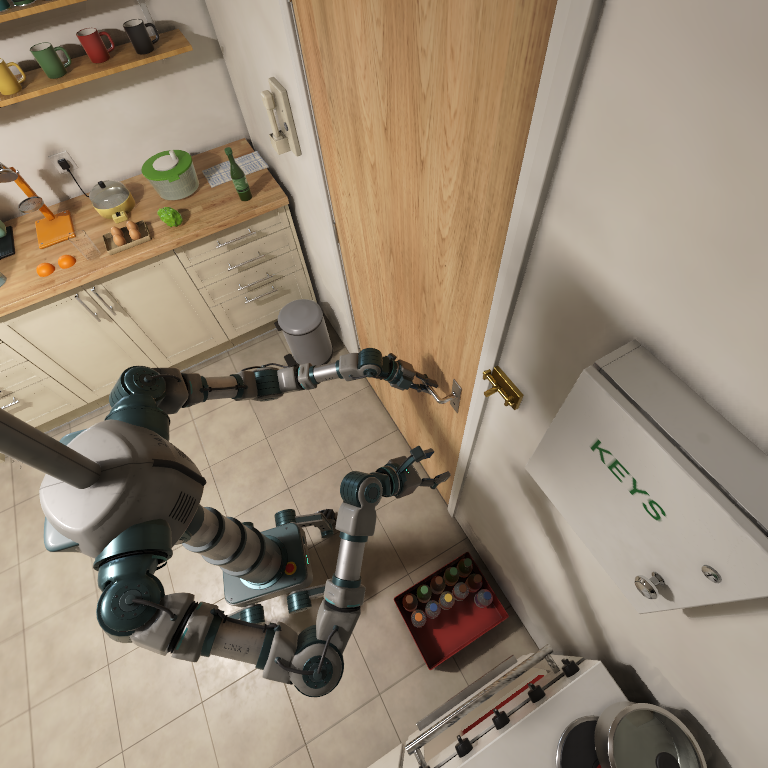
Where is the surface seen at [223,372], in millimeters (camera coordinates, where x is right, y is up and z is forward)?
(-990, 71, 2627)

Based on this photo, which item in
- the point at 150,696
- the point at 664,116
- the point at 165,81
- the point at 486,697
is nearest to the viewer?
the point at 664,116

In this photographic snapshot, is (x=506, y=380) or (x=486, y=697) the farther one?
(x=486, y=697)

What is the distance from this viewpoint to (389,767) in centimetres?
132.2

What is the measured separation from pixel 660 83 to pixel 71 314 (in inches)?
91.40

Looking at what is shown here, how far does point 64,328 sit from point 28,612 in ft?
4.385

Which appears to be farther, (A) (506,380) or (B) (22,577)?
(B) (22,577)

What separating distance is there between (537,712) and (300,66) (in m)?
1.724

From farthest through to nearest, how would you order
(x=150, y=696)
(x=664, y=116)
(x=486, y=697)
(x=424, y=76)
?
(x=150, y=696)
(x=486, y=697)
(x=424, y=76)
(x=664, y=116)

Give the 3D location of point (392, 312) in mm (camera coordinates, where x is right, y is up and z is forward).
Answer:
(29, 248, 1476)

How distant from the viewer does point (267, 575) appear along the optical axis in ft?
5.089

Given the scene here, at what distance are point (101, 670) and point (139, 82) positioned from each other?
2.612m

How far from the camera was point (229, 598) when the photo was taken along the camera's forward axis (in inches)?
62.71

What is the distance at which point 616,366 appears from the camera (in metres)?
0.545

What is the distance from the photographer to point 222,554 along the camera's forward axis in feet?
4.072

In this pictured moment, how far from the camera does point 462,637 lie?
181.5cm

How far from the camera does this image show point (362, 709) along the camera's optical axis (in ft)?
5.621

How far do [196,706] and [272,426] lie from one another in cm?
127.8

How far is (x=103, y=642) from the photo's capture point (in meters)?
1.901

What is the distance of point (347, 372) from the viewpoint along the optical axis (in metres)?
1.187

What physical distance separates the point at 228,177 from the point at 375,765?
255.4 cm

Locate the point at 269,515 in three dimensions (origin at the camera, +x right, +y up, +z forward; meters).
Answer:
(-0.577, -0.663, 2.147)

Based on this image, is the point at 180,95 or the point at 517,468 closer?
the point at 517,468
